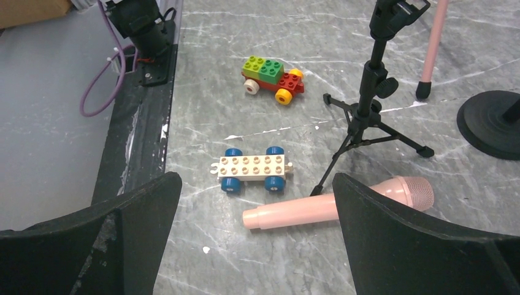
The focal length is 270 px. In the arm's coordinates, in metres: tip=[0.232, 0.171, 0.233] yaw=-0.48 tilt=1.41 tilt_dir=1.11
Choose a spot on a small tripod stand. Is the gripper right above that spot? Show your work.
Small tripod stand: pixel (396, 15)
Where the gripper would land: (289, 249)
Offset right in the picture ≈ 0.105 m
Offset up in the picture ≈ 0.122 m
Picture right, in the arm's axes = (cos(yaw), sin(yaw)) = (cos(-0.48), sin(-0.48)) = (0.887, -0.462)
Picture up, in the arm's axes = (-sin(yaw), cos(yaw)) = (0.462, 0.887)
Move = offset right * picture right + offset up * picture up = 0.105 * (0.887, -0.462) + 0.122 * (0.462, 0.887) = (0.149, 0.060) m
New position = tip + move = (0.232, 0.171) + (0.149, 0.060) = (0.381, 0.231) m
Distance to move = sqrt(0.149^2 + 0.060^2) = 0.161 m
Lined up (within 0.02 m)? 0.161 >= 0.02, so no
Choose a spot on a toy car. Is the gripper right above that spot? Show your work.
Toy car: pixel (239, 167)
Where the gripper would land: (289, 249)
Offset right in the picture ≈ -0.064 m
Offset up in the picture ≈ 0.109 m
Picture right, in the arm's axes = (cos(yaw), sin(yaw)) = (cos(-0.48), sin(-0.48)) = (0.887, -0.462)
Picture up, in the arm's axes = (-sin(yaw), cos(yaw)) = (0.462, 0.887)
Move = offset right * picture right + offset up * picture up = -0.064 * (0.887, -0.462) + 0.109 * (0.462, 0.887) = (-0.006, 0.126) m
New position = tip + move = (0.232, 0.171) + (-0.006, 0.126) = (0.226, 0.297) m
Distance to move = sqrt((-0.006)^2 + 0.126^2) = 0.126 m
Lined up (within 0.02 m)? 0.126 >= 0.02, so no
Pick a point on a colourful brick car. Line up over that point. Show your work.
Colourful brick car: pixel (264, 74)
Where the gripper would land: (289, 249)
Offset right in the picture ≈ -0.024 m
Offset up in the picture ≈ 0.266 m
Picture right, in the arm's axes = (cos(yaw), sin(yaw)) = (cos(-0.48), sin(-0.48)) = (0.887, -0.462)
Picture up, in the arm's axes = (-sin(yaw), cos(yaw)) = (0.462, 0.887)
Move = offset right * picture right + offset up * picture up = -0.024 * (0.887, -0.462) + 0.266 * (0.462, 0.887) = (0.102, 0.247) m
New position = tip + move = (0.232, 0.171) + (0.102, 0.247) = (0.334, 0.418) m
Distance to move = sqrt(0.102^2 + 0.247^2) = 0.267 m
Lined up already (within 0.02 m)? 0.267 >= 0.02, so no
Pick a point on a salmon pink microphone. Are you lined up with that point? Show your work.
Salmon pink microphone: pixel (408, 190)
Where the gripper would land: (289, 249)
Offset right in the picture ≈ 0.147 m
Offset up in the picture ≈ 0.053 m
Picture right, in the arm's axes = (cos(yaw), sin(yaw)) = (cos(-0.48), sin(-0.48)) = (0.887, -0.462)
Picture up, in the arm's axes = (-sin(yaw), cos(yaw)) = (0.462, 0.887)
Move = offset right * picture right + offset up * picture up = 0.147 * (0.887, -0.462) + 0.053 * (0.462, 0.887) = (0.155, -0.021) m
New position = tip + move = (0.232, 0.171) + (0.155, -0.021) = (0.387, 0.150) m
Distance to move = sqrt(0.155^2 + (-0.021)^2) = 0.156 m
Lined up (within 0.02 m)? 0.156 >= 0.02, so no
